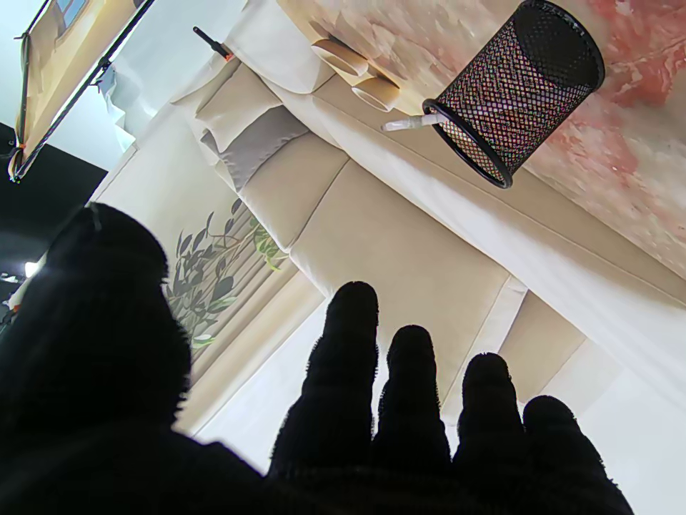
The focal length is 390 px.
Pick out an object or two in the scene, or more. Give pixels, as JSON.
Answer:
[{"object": "black mesh holder", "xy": [516, 94]}]

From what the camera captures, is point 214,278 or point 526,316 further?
point 214,278

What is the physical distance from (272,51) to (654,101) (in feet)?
2.99

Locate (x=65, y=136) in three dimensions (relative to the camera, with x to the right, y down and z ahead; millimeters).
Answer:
(-2273, -993, 3539)

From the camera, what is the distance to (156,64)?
7.806 feet

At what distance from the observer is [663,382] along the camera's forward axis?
1.268 ft

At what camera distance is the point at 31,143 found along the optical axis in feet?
6.22

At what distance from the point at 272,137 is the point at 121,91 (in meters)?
2.15

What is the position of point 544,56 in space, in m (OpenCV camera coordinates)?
(0.140, -0.140, 0.257)

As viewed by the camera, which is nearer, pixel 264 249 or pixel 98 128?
pixel 264 249

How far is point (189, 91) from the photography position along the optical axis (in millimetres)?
1092

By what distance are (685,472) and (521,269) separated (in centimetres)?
27.8

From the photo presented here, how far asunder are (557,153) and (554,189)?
0.12m

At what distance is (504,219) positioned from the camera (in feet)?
1.79

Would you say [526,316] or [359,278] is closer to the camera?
[526,316]

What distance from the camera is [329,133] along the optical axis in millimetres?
799

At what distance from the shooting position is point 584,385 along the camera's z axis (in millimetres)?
422

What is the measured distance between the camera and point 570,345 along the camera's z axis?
447mm
